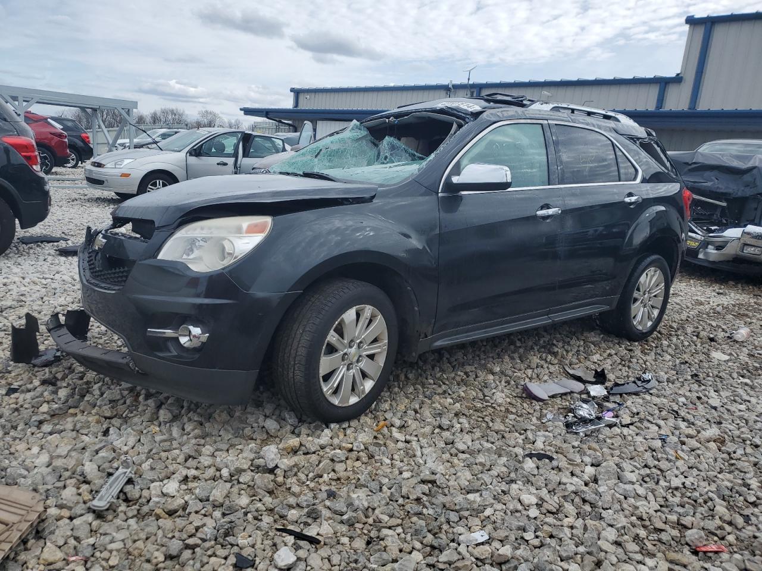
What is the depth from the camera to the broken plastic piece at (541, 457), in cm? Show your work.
Opposite edges: (524, 454), (554, 458)
True size parallel to the image plane ≈ 15.9 cm
Size in the image = sqrt((554 - 524)^2 + (458 - 454)^2) = 30 px
Focal length ≈ 590 px
Depth = focal length * true size / size in the image = 590 * 15.9 / 30 = 312.7 cm
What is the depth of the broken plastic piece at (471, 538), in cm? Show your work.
Opposite edges: (458, 542), (488, 534)
True size parallel to the image plane ≈ 12.5 cm
Size in the image = sqrt((488 - 458)^2 + (542 - 534)^2) = 31 px
Depth = focal length * true size / size in the image = 590 * 12.5 / 31 = 237.9 cm
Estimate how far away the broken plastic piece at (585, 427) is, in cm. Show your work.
Opposite edges: (565, 428), (605, 426)
True size parallel to the image plane ≈ 23.3 cm
Size in the image = sqrt((605 - 565)^2 + (428 - 426)^2) = 40 px
Depth = focal length * true size / size in the image = 590 * 23.3 / 40 = 343.7 cm
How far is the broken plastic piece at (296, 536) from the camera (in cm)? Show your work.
Opposite edges: (275, 528), (321, 542)
True size parallel to the image plane ≈ 19.6 cm
Size in the image = sqrt((321 - 275)^2 + (542 - 528)^2) = 48 px
Depth = focal length * true size / size in the image = 590 * 19.6 / 48 = 240.9 cm
